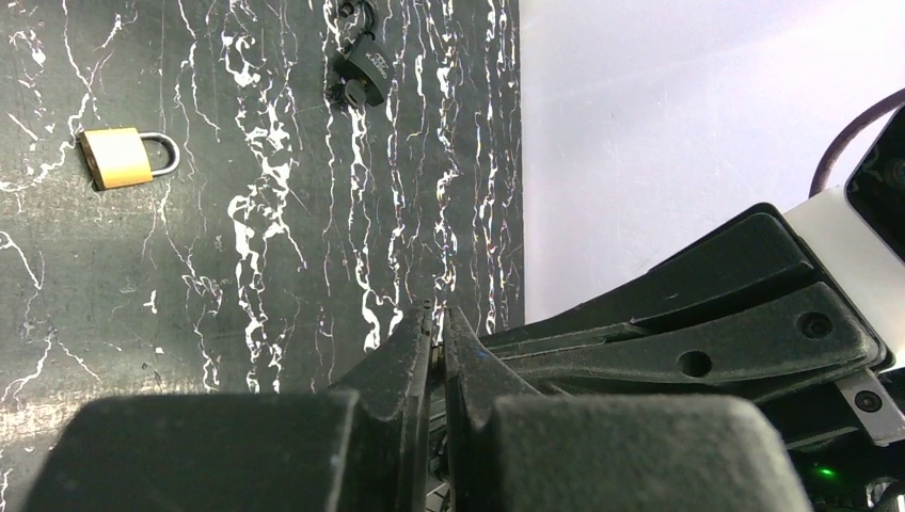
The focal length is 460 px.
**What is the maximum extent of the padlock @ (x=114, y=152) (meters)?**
approximately 0.057 metres

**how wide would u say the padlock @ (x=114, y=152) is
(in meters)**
approximately 0.036 metres

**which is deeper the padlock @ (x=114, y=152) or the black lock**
the black lock

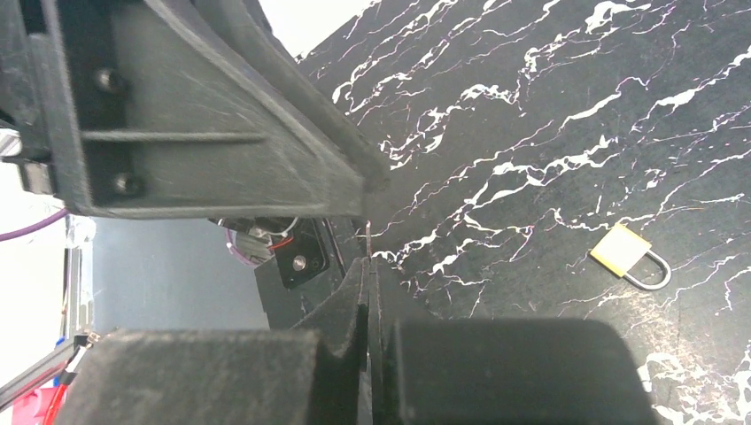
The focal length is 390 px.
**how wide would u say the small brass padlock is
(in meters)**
approximately 0.034 metres

